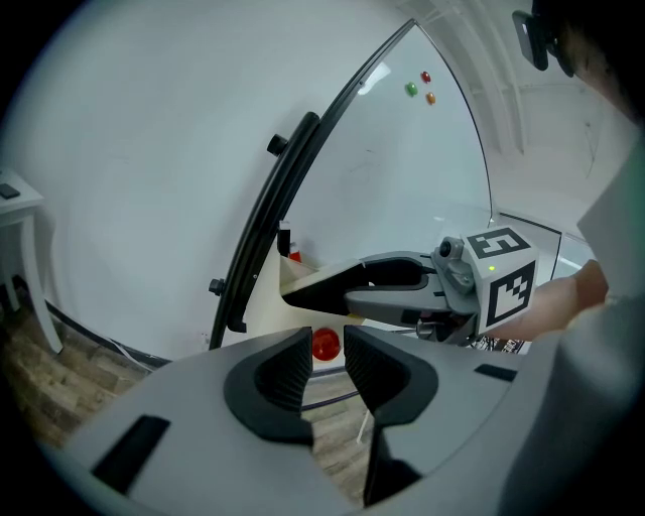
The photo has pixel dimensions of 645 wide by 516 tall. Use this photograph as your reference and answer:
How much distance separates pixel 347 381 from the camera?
1090 millimetres

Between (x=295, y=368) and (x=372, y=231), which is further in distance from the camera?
(x=372, y=231)

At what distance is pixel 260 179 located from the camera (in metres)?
0.169

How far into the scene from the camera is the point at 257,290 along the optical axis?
17.4 cm

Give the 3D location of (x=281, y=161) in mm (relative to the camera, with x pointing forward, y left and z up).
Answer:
(154, 48, 108)

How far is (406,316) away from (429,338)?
0.032 meters

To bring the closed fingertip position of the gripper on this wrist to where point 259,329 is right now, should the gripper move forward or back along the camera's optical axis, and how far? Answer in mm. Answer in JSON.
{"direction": "forward", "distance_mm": 27}

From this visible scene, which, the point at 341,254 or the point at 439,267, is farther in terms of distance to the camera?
the point at 341,254

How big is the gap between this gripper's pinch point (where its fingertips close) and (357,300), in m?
0.036

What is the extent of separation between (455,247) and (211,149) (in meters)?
0.289

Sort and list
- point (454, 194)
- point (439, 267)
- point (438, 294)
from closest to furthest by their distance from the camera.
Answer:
point (438, 294), point (439, 267), point (454, 194)

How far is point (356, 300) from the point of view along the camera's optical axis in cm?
13.6

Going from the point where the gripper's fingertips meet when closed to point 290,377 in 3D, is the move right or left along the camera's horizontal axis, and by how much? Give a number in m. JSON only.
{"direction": "left", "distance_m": 0.029}

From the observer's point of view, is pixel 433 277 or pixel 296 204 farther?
pixel 296 204

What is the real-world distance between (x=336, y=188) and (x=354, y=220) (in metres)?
0.058

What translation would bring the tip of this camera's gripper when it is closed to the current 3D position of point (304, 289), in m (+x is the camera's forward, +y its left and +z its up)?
(0.032, 0.026, 0.021)

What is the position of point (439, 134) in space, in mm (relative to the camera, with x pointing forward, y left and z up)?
(260, -287, 300)

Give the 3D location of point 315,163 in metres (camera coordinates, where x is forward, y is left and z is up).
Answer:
(0.181, 0.010, 0.121)

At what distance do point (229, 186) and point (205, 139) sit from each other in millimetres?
66

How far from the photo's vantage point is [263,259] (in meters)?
0.190

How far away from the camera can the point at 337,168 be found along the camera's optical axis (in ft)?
0.640

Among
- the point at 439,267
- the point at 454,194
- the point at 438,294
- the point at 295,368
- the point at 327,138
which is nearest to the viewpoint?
the point at 295,368

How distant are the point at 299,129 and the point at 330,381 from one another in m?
1.481

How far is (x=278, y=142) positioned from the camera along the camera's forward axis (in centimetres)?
15.0

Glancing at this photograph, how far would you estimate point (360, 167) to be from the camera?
0.209 meters

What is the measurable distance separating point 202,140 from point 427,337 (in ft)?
1.025

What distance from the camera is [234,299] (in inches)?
7.41
